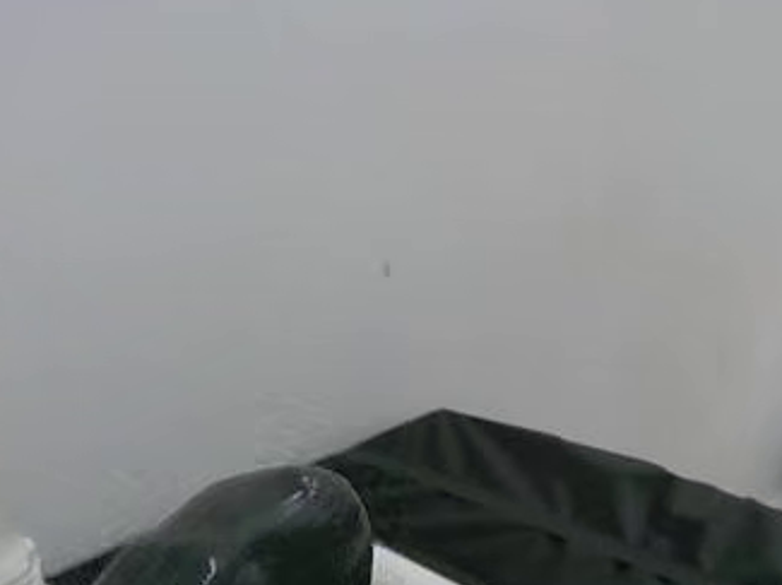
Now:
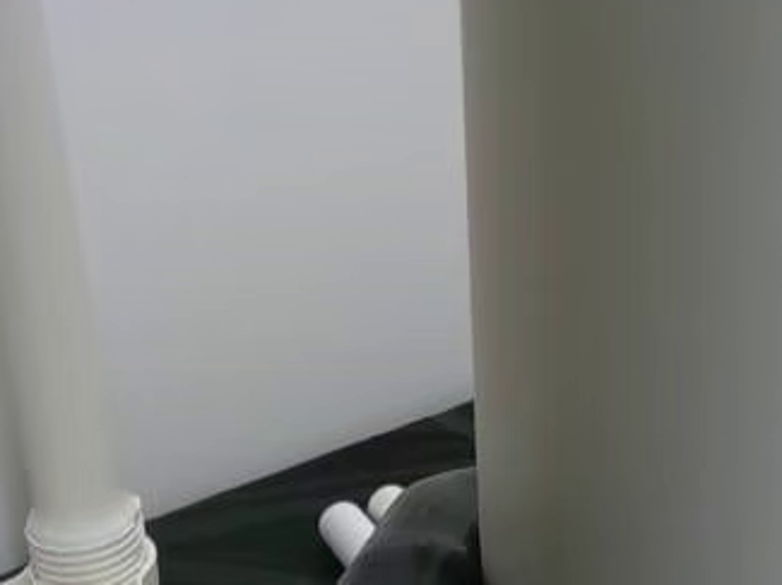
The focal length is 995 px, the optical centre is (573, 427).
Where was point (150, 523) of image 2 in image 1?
[52, 575]
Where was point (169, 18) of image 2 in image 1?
[27, 17]
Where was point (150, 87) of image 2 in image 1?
[11, 91]
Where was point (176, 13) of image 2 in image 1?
[34, 13]
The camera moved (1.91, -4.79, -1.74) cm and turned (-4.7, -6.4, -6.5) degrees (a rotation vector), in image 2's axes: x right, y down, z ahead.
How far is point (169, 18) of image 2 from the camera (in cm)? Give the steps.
Match in image 1: (27, 17)
Lens distortion: small
Corrected for the turn = (27, 17) rotated by (4.7, 6.4, 6.5) degrees = (198, -111)
Parallax in y = -111 - 18 = -129 px
Pixels from centre = -111 - 427 = -538 px
Depth = (focal length * move down - pixels from centre * move ahead) / parallax = (995 * (-4.79) - (-538) * (-1.74)) / (-129) = (-4766.05 - 936.12) / (-129) = -5702.17 / (-129) = 44.2 cm
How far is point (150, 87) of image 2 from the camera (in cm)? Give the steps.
Match in image 1: (11, 91)
Lens distortion: small
Corrected for the turn = (11, 91) rotated by (4.7, 6.4, 6.5) degrees = (178, -37)
Parallax in y = -37 - 87 = -124 px
Pixels from centre = -37 - 427 = -464 px
Depth = (focal length * move down - pixels from centre * move ahead) / parallax = (995 * (-4.79) - (-464) * (-1.74)) / (-124) = (-4766.05 - 807.36) / (-124) = -5573.41 / (-124) = 44.9 cm
